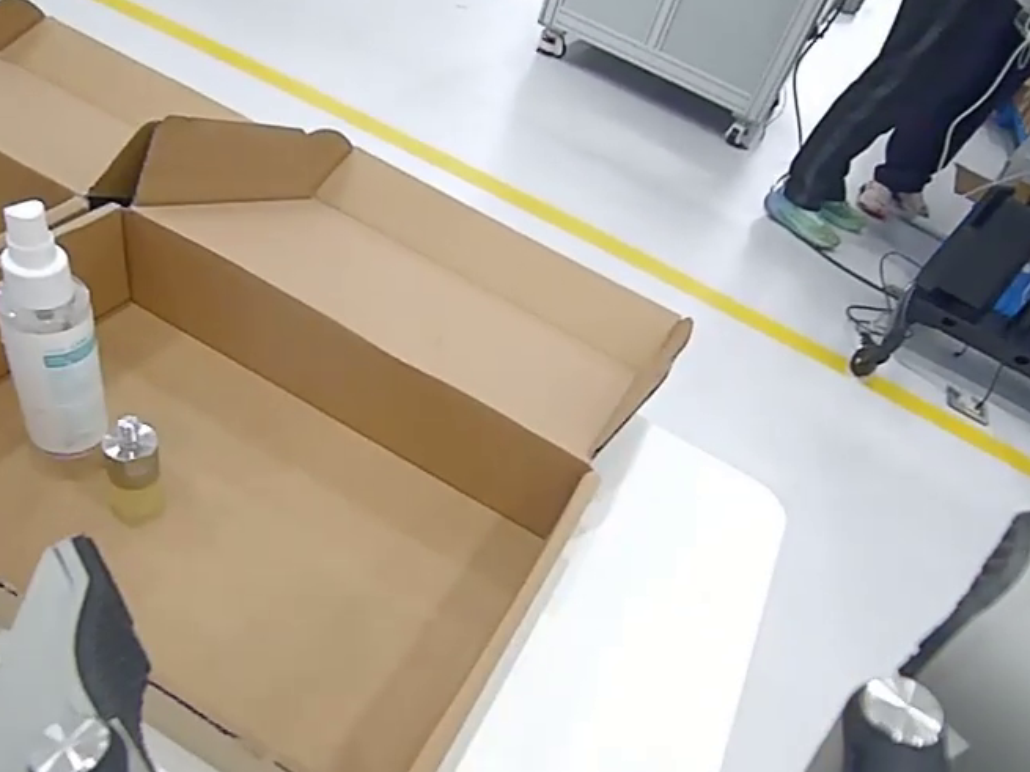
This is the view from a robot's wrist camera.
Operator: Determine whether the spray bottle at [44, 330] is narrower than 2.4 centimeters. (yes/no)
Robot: No
